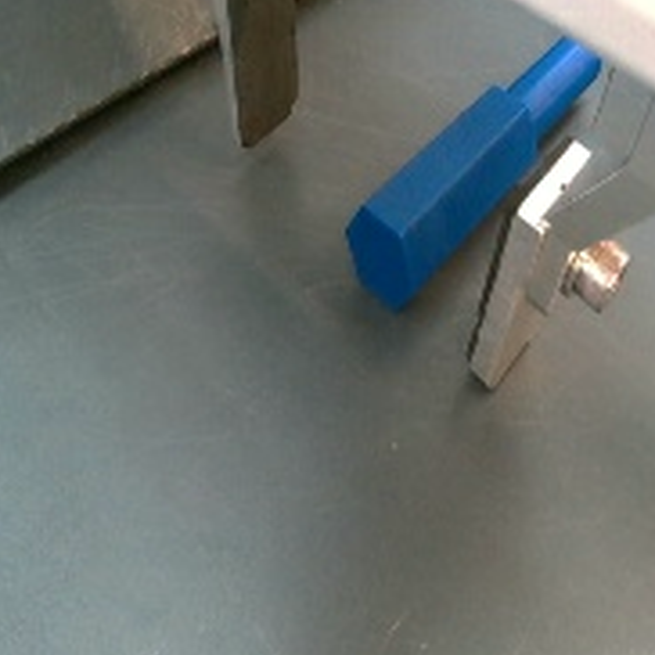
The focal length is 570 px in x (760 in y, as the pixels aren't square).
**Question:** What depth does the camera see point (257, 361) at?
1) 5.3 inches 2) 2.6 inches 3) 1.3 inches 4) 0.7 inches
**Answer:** 1)

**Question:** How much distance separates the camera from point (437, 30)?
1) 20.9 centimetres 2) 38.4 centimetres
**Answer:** 1)

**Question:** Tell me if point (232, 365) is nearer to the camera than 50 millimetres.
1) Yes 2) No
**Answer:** 2)

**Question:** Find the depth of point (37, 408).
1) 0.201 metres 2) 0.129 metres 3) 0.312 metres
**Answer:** 2)

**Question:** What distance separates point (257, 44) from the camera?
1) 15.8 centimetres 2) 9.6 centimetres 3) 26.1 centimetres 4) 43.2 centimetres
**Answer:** 1)

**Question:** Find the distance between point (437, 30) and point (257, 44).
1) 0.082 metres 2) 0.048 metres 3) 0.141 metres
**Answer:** 1)

